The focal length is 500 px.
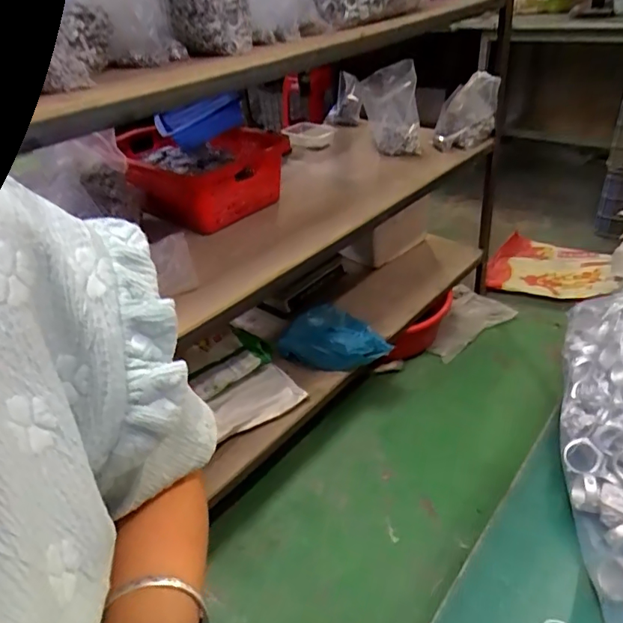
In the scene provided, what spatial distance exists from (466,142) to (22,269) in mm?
1323

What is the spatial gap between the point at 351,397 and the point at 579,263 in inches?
38.17

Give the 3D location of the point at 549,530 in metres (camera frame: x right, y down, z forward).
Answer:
(0.177, 0.163, 0.372)

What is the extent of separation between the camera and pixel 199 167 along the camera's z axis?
50.99 inches

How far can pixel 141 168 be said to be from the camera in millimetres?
1170

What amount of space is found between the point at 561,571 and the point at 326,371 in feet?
3.086

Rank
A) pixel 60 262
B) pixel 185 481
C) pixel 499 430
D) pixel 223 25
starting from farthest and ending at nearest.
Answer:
pixel 499 430
pixel 223 25
pixel 185 481
pixel 60 262

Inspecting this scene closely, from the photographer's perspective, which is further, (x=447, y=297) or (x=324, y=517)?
(x=447, y=297)

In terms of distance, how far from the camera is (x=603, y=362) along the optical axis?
464 millimetres

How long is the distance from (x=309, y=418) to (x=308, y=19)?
0.891m

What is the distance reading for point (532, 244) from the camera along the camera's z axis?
185.7 centimetres

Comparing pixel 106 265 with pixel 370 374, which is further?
pixel 370 374

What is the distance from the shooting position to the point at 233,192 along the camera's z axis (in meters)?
1.121

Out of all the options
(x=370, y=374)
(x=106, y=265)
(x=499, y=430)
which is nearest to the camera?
(x=106, y=265)

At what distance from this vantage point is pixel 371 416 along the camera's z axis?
1349mm

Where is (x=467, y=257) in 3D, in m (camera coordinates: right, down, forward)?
(0.454, -0.156, 1.456)

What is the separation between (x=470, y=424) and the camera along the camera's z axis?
53.18 inches

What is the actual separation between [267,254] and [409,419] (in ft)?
1.927

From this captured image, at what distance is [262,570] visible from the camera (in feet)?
3.506

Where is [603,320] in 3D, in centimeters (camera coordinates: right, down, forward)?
(29.1, 0.9, 49.9)

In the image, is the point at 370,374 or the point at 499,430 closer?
the point at 499,430

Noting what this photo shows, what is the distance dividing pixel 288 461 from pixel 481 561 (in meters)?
0.920

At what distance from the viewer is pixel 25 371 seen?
196 mm
